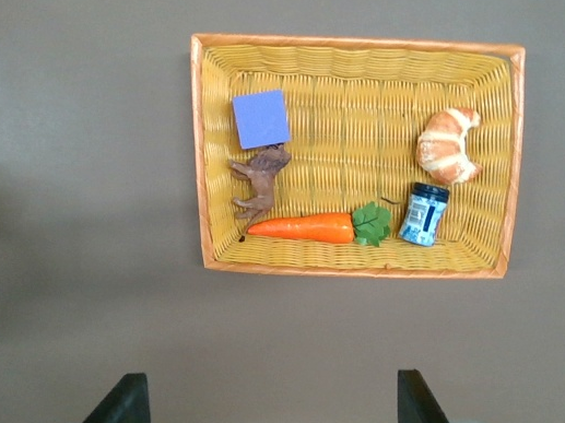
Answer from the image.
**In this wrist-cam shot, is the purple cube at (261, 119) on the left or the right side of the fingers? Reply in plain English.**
To reach the purple cube at (261, 119), the hand has to go left.

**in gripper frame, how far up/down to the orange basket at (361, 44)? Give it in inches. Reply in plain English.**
The up/down move of the end effector in its own frame that lines it up with the orange basket at (361, 44) is 9 inches up.

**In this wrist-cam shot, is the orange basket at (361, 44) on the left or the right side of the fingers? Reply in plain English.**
To reach the orange basket at (361, 44), the hand has to go right.

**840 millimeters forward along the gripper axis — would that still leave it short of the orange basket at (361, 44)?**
nope

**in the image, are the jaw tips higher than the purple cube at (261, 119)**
Nope.

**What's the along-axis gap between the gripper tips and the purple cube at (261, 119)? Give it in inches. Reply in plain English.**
The approach depth from the fingertips to the purple cube at (261, 119) is about 14 inches.

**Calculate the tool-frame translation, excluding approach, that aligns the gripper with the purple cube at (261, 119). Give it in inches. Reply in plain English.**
The sideways and vertical offset from the gripper's axis to the purple cube at (261, 119) is 1 inch left and 6 inches up.

